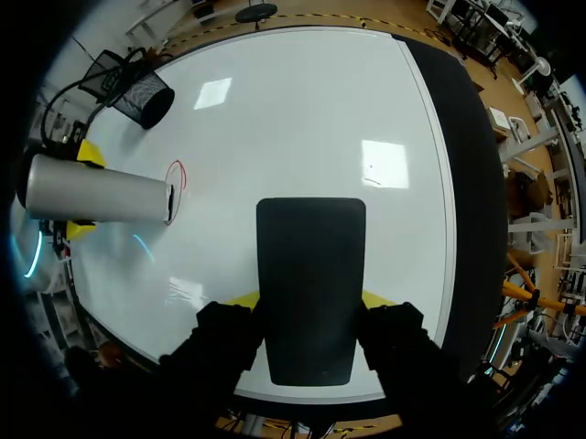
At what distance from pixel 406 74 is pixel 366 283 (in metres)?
0.292

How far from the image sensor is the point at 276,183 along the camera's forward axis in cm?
19.2

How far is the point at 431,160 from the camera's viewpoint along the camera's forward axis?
185 mm

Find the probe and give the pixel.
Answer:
(96, 191)

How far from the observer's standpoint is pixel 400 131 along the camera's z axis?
0.189 m

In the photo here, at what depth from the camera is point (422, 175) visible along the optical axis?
18.5 centimetres

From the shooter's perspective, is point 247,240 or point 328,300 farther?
point 247,240

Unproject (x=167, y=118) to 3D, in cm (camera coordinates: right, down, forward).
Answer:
(-21.6, -15.7, 21.0)

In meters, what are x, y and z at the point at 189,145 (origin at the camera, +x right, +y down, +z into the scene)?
(-0.151, -0.095, 0.202)

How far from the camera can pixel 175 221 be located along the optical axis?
0.644ft

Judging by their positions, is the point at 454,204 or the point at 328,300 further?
the point at 454,204

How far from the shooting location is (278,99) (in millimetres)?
199

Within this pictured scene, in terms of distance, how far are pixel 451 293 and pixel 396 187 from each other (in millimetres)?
149

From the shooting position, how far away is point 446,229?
17.9 cm

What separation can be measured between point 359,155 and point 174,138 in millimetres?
245

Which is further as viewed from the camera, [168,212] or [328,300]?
[168,212]

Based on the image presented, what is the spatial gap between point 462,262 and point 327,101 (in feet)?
0.838

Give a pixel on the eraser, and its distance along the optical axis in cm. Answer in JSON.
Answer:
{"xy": [310, 286], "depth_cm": 8.7}

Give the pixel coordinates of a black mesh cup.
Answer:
(142, 96)

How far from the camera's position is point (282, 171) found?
19.3 centimetres
